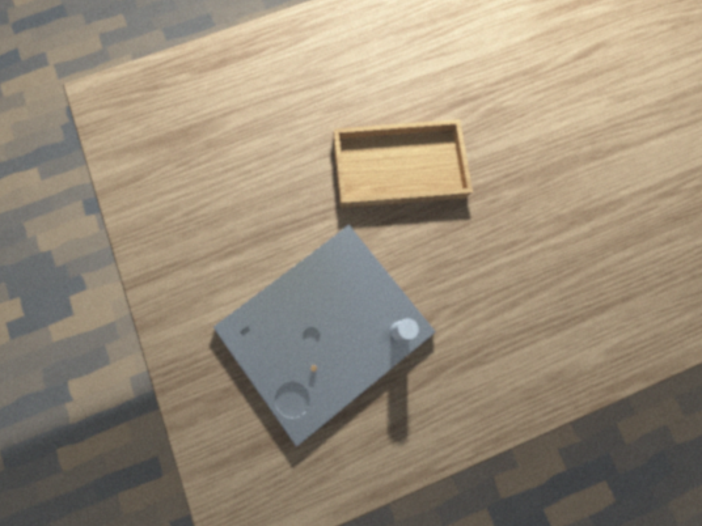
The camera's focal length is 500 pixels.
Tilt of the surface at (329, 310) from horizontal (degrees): 0
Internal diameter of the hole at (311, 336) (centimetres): 2
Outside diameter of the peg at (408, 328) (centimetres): 2
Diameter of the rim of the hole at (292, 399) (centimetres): 3
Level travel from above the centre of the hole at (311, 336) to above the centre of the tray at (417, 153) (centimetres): 21
